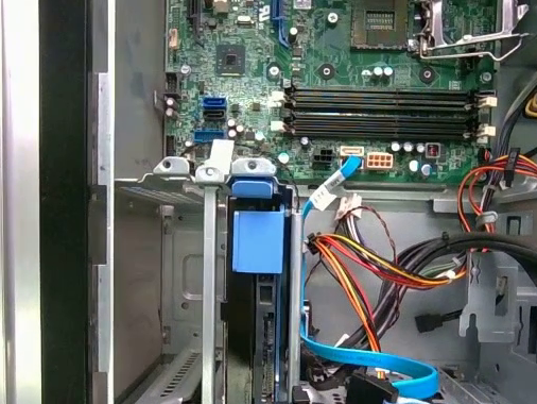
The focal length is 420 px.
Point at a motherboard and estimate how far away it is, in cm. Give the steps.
Pixel: (313, 82)
Opposite edges: (166, 88), (490, 91)
Span in the image = √((490 - 166)² + (91 - 88)²) = 324 px
Physical span ≈ 23.8 cm
Depth = focal length · physical span / span in the image = 420 · 23.8 / 324 = 30.9 cm
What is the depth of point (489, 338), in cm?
28.1
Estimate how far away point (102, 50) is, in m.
0.166
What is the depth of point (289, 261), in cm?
19.2
